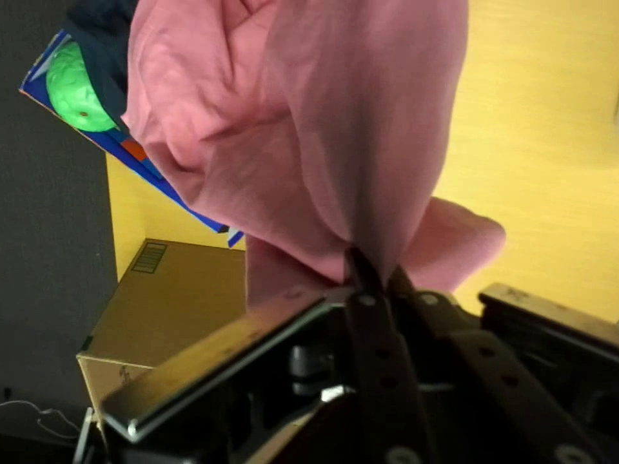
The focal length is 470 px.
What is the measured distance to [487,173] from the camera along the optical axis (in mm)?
698

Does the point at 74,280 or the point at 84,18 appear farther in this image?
the point at 74,280

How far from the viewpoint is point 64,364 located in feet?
7.823

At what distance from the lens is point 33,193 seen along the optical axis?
5.649ft

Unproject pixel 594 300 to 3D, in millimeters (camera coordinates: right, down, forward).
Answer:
(486, 117, 827)

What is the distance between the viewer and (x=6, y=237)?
186.9cm

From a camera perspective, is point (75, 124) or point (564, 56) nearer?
point (75, 124)

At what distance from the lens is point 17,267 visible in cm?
197.5

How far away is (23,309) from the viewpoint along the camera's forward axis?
2133 millimetres

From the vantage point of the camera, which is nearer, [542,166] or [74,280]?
[542,166]

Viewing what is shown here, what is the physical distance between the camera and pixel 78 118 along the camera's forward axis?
42.8 cm

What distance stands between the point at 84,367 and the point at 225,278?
24.4 cm

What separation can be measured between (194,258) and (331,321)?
71.4 centimetres

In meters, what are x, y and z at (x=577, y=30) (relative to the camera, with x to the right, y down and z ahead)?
(0.317, -0.239, 0.574)

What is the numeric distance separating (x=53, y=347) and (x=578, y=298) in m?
2.313

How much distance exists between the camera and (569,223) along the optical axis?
29.01 inches

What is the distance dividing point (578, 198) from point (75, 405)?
2.747 m

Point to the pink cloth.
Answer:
[293, 128]
